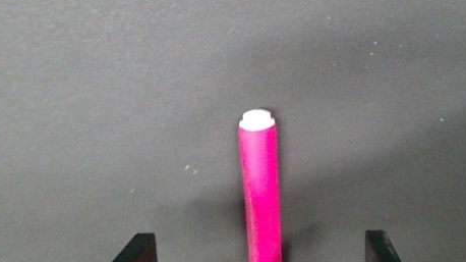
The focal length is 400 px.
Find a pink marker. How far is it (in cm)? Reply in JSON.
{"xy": [257, 129], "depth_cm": 17.0}
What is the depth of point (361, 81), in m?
0.176
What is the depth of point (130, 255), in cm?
13.4
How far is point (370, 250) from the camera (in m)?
0.139
